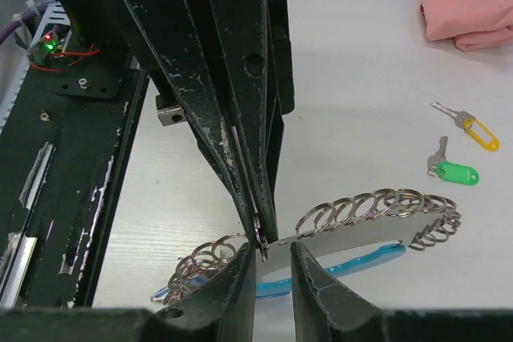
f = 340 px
To grasp the green key located at (450, 171), the jaws have to slide right.
From the lens, the green key located at (450, 171) is about 364 millimetres away.
